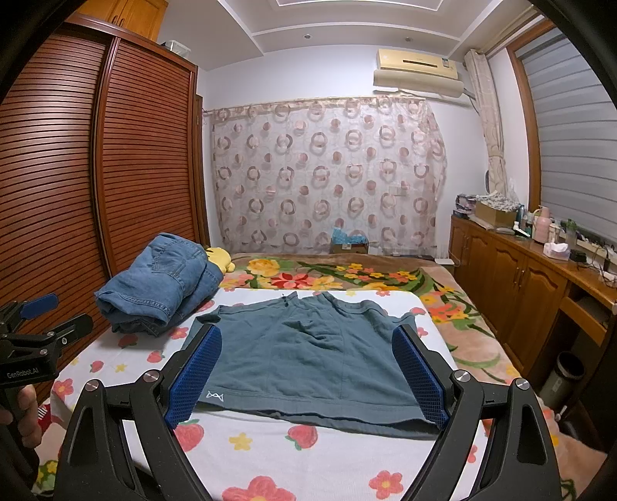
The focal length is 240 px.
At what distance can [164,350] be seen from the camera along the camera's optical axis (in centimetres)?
30.6

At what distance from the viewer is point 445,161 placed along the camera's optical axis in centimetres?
178.5

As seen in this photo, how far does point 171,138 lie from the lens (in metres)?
1.068

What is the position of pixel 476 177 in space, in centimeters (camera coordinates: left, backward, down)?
(-162.6, -175.0, -84.1)

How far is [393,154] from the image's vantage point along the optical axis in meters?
1.876

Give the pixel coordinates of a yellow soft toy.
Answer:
[220,258]

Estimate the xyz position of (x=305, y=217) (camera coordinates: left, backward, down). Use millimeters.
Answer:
(1, -2211, -447)

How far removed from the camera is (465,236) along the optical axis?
5.511ft

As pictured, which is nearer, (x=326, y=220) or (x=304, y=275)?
(x=304, y=275)

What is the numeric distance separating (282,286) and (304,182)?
4.157ft

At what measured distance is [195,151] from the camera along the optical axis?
1306 millimetres

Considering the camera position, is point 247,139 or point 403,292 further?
point 247,139

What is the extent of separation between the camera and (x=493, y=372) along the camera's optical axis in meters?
0.489

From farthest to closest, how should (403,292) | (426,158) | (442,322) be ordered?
1. (426,158)
2. (442,322)
3. (403,292)

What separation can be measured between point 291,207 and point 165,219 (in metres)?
1.281

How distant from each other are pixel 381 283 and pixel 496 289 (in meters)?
0.873

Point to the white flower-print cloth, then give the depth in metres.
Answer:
[293,459], 0.164 metres

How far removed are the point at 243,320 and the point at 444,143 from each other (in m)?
2.282

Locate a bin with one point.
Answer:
[565,370]

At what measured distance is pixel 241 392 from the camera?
24.3 centimetres
